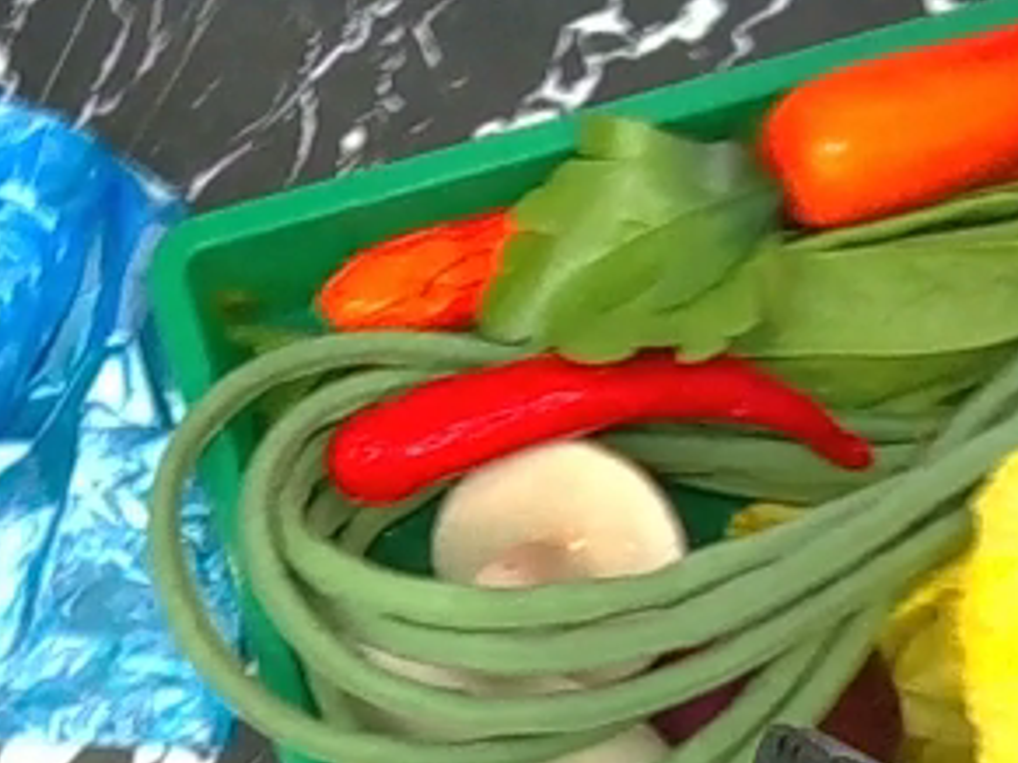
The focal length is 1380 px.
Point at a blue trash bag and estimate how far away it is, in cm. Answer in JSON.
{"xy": [33, 404], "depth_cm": 44.6}
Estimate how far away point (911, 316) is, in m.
0.397
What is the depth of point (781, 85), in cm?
41.4
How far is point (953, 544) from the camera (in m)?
0.364
